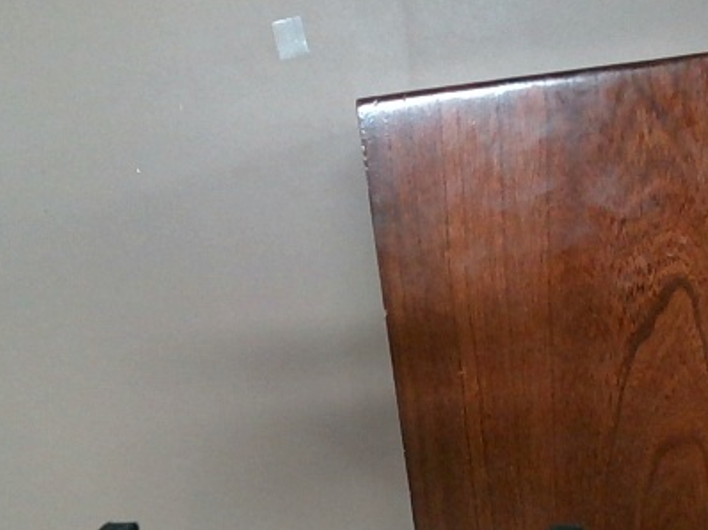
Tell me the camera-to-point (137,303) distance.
Looks like 23.5 in.
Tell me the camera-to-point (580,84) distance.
Looks like 13.7 in.
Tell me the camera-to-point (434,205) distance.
Looks like 14.1 in.
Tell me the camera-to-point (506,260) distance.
Looks like 14.2 in.
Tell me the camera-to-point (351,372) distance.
Looks like 23.2 in.
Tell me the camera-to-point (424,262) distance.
Looks like 14.3 in.
